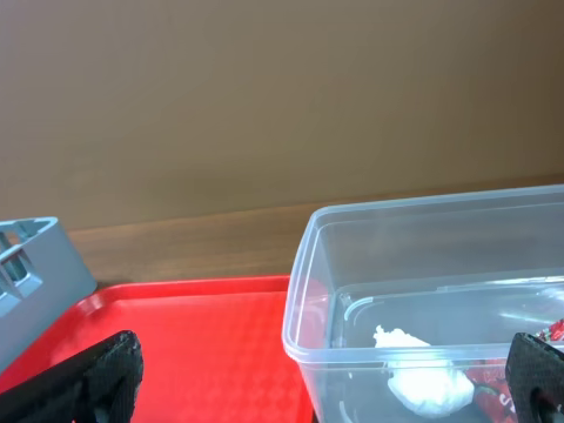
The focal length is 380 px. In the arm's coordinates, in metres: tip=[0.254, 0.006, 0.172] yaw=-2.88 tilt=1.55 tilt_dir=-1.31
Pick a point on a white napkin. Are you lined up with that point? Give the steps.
White napkin: pixel (430, 387)
Spot straight below the gripper: below the picture
Gap right in the picture ≈ 0.048 m
Gap up in the picture ≈ 0.099 m
Picture right, in the arm's axes = (cos(yaw), sin(yaw)) = (cos(-2.88), sin(-2.88)) = (-0.966, -0.259)
Picture up, in the arm's axes = (-sin(yaw), cos(yaw)) = (0.259, -0.966)
Move = gap right × picture right + gap up × picture up = 0.048 × (-0.966, -0.259) + 0.099 × (0.259, -0.966) = (-0.021, -0.108) m
Target = tip + move = (0.254, 0.006) + (-0.021, -0.108) = (0.233, -0.102) m
Distance to move = √((-0.021)² + (-0.108)²) = 0.110 m
Lined up (within 0.02 m)? 0.110 ≥ 0.02, so no
